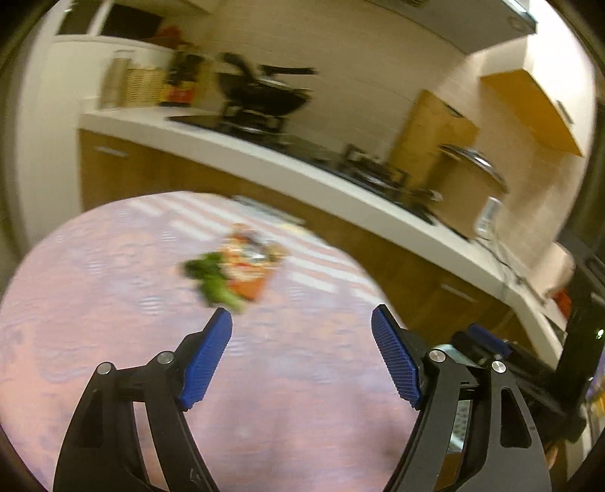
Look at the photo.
the wrapper @ <252, 267> range from camera = 31 centimetres
distance from camera to point <358, 357> = 26 centimetres
depth of point <298, 153> = 51 centimetres
depth reading for point <184, 79> = 66 centimetres
